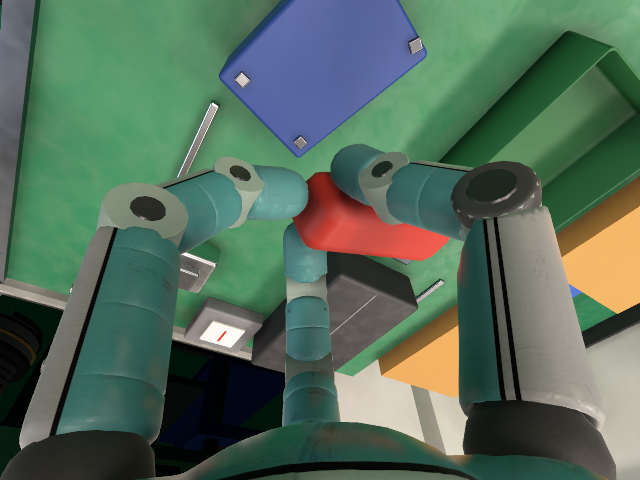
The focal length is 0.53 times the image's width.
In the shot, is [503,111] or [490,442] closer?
[490,442]

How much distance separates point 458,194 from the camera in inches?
3.13

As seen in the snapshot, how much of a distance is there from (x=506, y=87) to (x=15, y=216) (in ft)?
2.71

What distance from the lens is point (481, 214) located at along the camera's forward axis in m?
0.07

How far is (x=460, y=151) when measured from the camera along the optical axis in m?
0.53

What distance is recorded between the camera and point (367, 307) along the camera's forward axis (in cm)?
67.9

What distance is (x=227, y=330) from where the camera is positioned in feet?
2.59

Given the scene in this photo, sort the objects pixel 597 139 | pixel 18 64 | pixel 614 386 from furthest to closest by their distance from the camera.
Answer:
pixel 614 386
pixel 597 139
pixel 18 64

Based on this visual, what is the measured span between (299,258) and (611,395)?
9.717ft

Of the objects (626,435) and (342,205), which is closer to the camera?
(342,205)

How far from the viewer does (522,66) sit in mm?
478

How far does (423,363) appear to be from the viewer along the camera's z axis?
0.92 meters

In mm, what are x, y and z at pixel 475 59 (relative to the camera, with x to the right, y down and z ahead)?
(211, -244, 469)

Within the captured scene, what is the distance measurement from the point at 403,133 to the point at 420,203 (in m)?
0.48

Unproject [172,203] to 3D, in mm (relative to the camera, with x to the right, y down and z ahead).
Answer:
(-35, -9, 82)

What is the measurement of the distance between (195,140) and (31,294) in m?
1.05

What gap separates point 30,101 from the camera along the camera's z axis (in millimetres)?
477

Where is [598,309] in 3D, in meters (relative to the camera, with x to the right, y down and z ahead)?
(1.841, 0.459, 2.287)

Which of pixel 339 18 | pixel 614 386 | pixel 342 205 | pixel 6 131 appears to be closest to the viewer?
pixel 342 205

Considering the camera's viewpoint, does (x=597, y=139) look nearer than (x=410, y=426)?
Yes

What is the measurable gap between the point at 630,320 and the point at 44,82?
307.8 cm

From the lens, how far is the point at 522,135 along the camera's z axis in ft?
1.78

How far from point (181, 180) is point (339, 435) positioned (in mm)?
77
